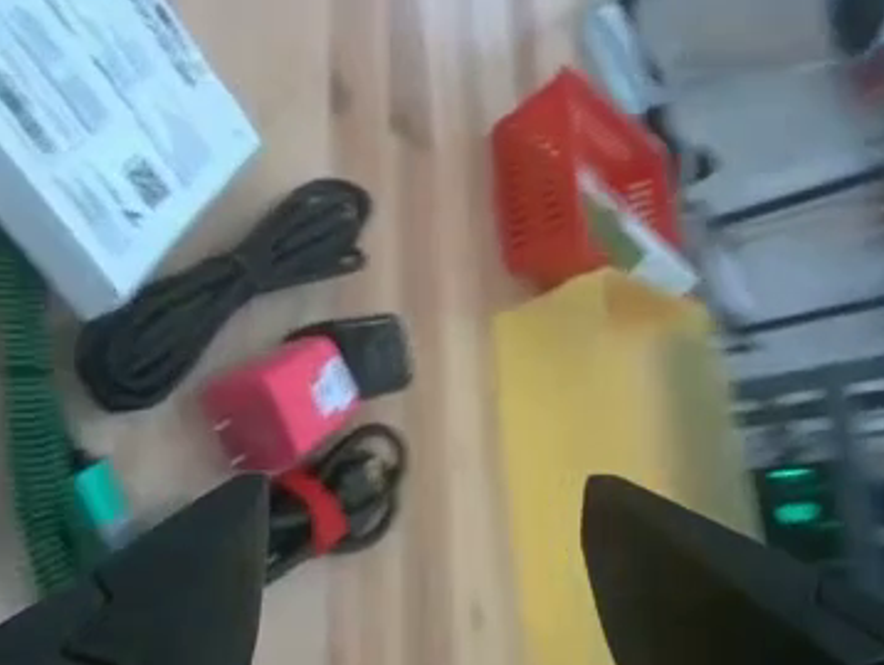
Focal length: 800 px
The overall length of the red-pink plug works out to 50 mm.
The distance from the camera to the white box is 216 mm.
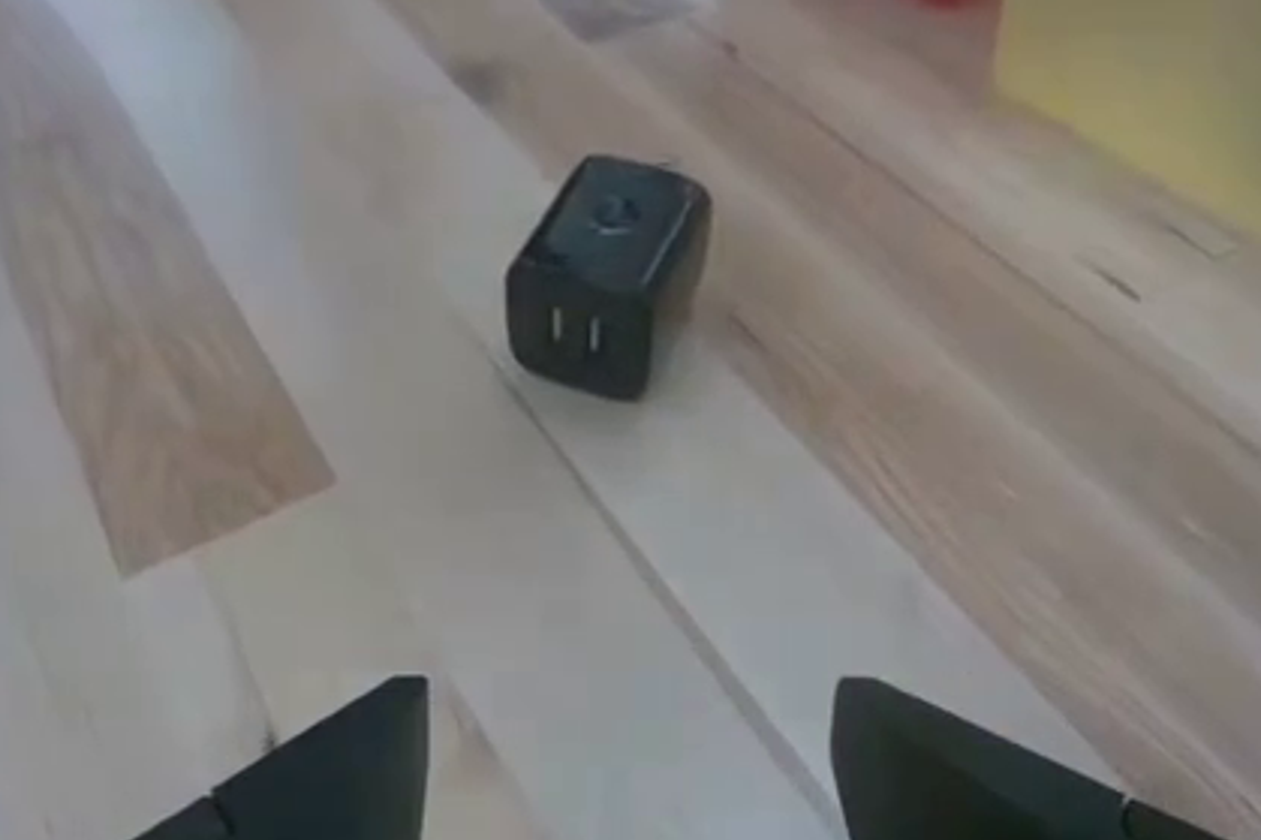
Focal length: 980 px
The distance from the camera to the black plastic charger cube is 189 mm.
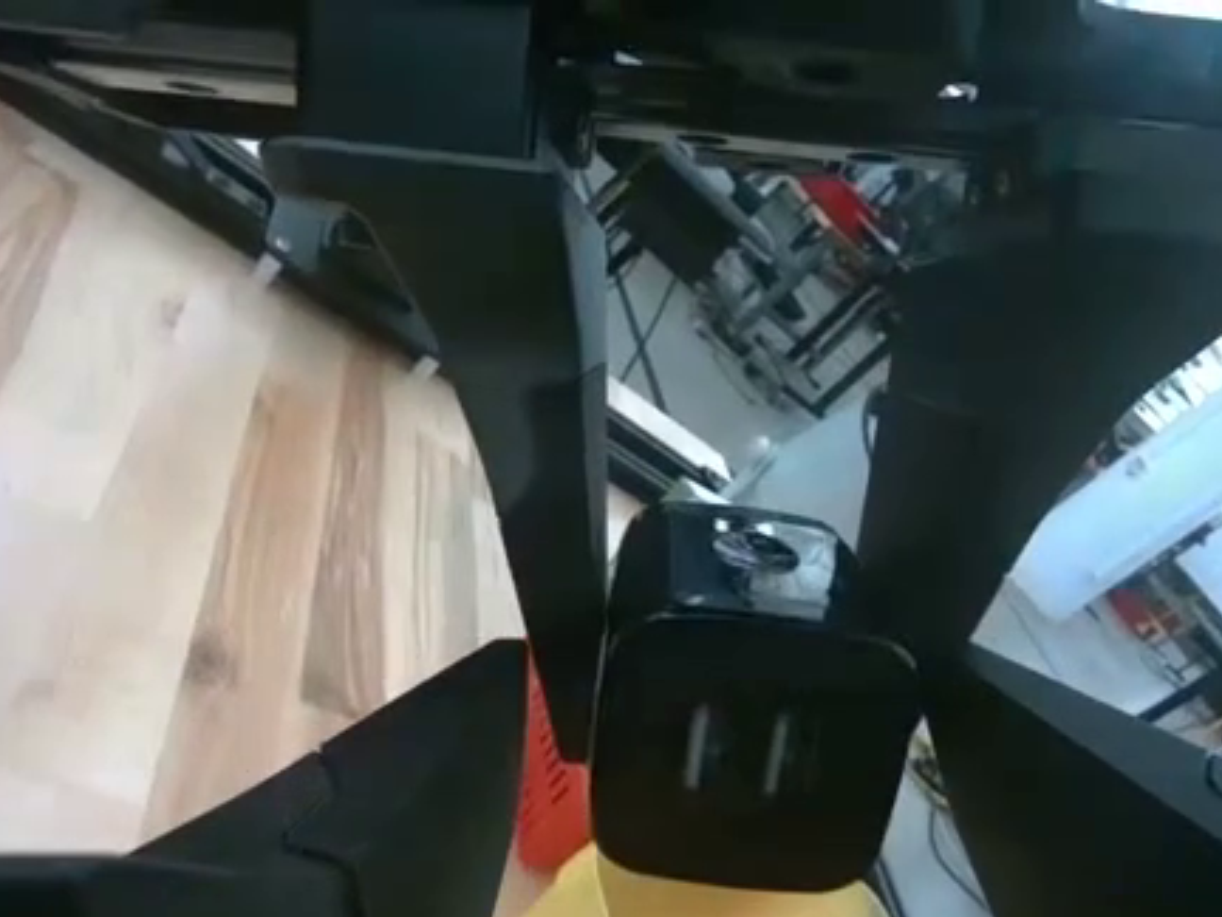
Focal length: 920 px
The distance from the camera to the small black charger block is 93 mm.
